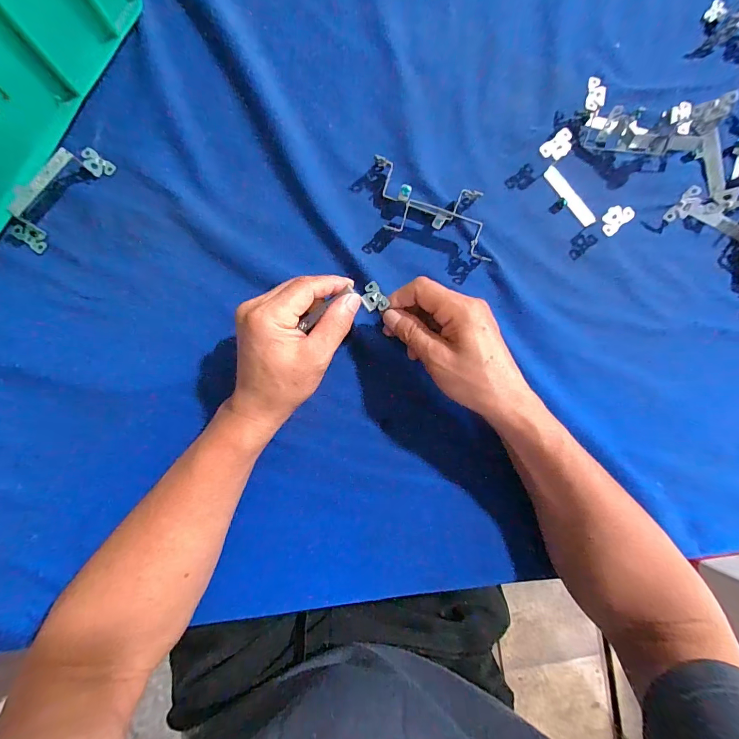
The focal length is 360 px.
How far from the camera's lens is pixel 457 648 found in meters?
0.40

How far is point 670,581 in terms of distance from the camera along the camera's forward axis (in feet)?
0.90

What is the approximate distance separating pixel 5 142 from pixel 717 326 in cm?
68.3

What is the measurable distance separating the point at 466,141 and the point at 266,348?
11.66 inches

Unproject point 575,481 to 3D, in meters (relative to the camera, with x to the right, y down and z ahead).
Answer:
(0.161, 0.088, 0.284)

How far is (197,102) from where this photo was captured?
1.141 feet

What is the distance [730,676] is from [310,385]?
1.125 feet

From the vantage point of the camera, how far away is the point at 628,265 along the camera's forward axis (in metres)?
0.37

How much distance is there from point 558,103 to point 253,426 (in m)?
0.43

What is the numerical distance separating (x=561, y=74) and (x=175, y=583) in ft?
1.91

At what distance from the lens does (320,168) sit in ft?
1.15

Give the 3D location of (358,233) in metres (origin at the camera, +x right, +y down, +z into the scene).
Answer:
(-0.011, -0.131, 0.351)

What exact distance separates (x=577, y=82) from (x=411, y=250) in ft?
0.80

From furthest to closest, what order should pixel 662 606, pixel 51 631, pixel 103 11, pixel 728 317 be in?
pixel 728 317, pixel 103 11, pixel 662 606, pixel 51 631

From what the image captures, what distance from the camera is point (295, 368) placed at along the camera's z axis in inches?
10.61

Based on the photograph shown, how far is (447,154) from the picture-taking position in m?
0.36

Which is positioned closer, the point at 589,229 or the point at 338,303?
the point at 338,303

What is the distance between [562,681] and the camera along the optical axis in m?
0.92

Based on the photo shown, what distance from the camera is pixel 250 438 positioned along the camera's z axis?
0.28 metres

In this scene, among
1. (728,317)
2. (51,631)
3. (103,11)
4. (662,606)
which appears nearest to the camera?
(51,631)

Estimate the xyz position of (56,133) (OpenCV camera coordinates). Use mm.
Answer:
(-289, -218, 334)

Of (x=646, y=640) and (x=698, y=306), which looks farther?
(x=698, y=306)

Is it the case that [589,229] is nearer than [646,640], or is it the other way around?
[646,640]
